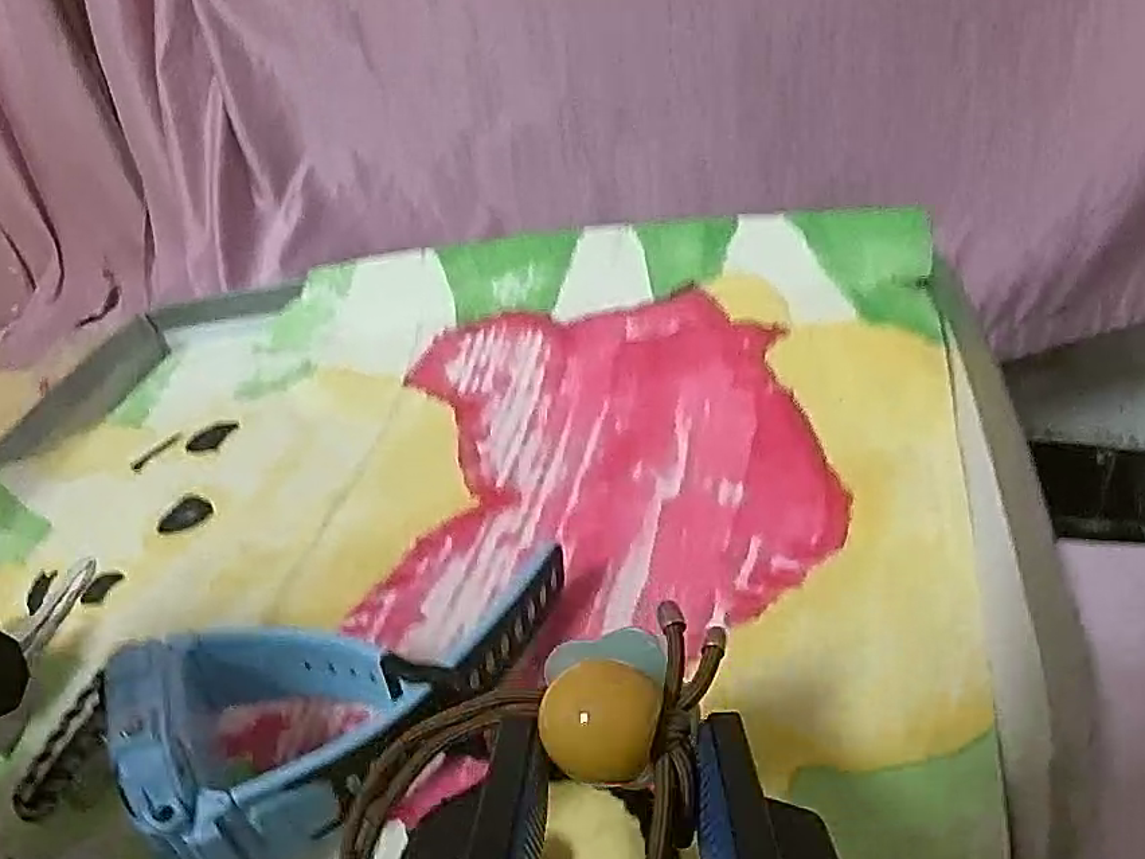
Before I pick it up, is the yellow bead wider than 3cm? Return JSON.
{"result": false}
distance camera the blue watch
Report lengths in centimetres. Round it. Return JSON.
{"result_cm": 13}
